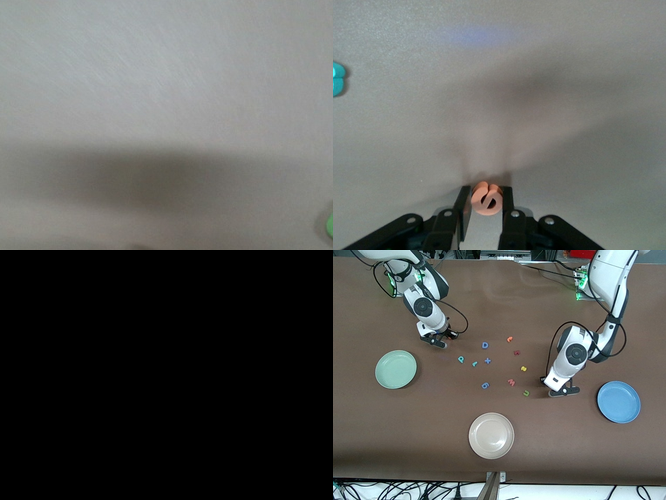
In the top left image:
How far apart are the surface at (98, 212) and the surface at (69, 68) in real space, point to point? My estimate is 7.9 centimetres.
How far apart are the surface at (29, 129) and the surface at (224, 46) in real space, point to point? My estimate is 11.1 centimetres.
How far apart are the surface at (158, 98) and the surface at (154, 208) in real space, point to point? My estimate is 6.0 centimetres.
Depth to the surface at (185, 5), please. The surface at (185, 5) sits about 17.9 centimetres away.
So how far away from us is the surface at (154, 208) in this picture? Maybe 18.2 centimetres.
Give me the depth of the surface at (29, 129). The depth is 17.6 centimetres.
